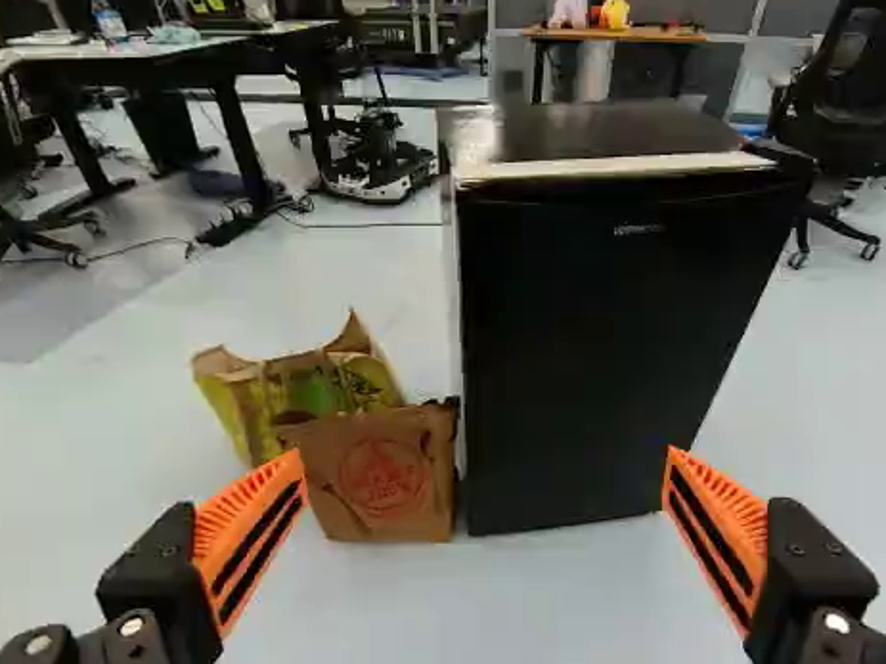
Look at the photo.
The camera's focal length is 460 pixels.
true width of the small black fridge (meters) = 0.45
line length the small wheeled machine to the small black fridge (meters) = 2.19
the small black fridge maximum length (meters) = 0.82
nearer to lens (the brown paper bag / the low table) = brown paper bag
